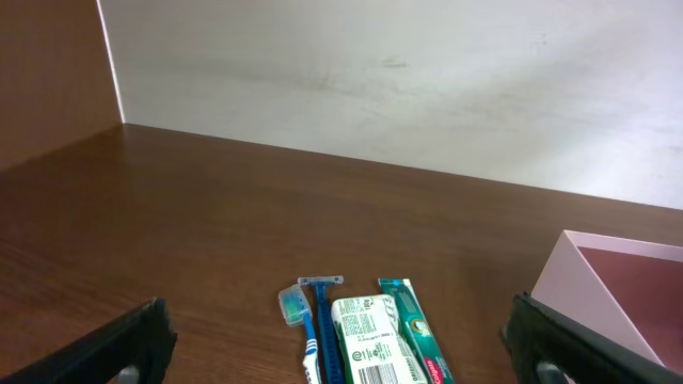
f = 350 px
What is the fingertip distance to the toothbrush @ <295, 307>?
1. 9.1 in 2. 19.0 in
1
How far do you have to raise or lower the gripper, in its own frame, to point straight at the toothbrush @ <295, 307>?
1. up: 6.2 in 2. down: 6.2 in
2
